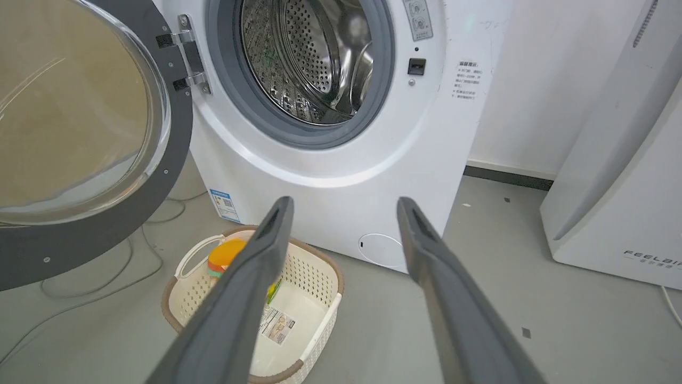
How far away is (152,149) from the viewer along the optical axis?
0.465 meters

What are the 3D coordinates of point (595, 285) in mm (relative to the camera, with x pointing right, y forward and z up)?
(627, 612, -238)

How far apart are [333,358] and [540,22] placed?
939 millimetres

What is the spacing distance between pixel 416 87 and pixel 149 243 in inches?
33.15

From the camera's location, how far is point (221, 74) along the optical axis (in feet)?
1.661

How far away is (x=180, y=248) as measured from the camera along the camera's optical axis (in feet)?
2.470

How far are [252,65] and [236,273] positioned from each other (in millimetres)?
586

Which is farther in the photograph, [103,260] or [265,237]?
[103,260]

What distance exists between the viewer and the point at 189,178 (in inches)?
40.74

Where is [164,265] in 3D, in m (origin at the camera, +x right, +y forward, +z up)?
(-0.479, 0.709, -0.211)

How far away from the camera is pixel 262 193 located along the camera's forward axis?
2.112ft

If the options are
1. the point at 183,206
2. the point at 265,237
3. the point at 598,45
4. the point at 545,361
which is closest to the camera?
the point at 265,237

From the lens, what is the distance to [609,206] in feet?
1.692

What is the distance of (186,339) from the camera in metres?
0.059

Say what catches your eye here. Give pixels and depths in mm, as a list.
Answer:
- white FEELBIRD appliance (613, 186): 504 mm
- machine (347, 160): 510 mm

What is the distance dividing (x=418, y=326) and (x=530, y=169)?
0.675 meters

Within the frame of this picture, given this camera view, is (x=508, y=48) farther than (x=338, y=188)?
Yes

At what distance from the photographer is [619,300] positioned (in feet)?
1.894
